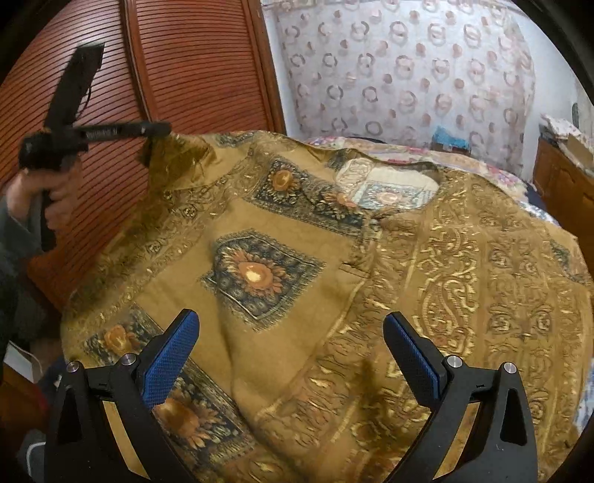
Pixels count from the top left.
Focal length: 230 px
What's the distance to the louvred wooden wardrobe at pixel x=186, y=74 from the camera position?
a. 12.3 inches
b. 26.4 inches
b
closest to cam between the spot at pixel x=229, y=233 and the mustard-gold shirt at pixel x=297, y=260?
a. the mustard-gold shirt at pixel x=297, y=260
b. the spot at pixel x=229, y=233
a
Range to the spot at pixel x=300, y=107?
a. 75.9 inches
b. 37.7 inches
a
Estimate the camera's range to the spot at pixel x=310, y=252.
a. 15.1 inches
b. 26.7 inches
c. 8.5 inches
c
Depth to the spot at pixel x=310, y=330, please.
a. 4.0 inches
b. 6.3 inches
b
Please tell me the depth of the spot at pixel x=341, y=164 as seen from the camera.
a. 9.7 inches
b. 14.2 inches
b
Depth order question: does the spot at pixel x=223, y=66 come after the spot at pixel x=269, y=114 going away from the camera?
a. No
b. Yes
a
